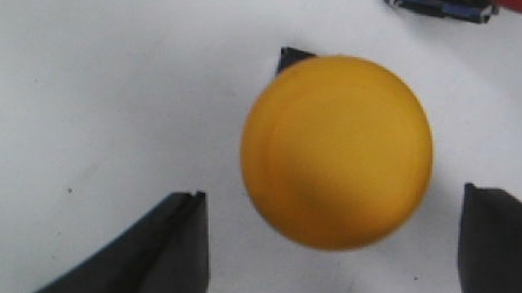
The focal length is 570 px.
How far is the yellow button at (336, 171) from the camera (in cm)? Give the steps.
Physical size ≈ 3.8 cm
Edges: (336, 56), (336, 249)
Size in the image = 249 - 56 = 193 px
Distance from the camera = focal length * physical size / size in the image = 570 * 3.8 / 193 = 11.2 cm
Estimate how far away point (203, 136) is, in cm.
18.1
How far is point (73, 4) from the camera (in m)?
0.174
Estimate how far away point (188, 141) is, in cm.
18.0
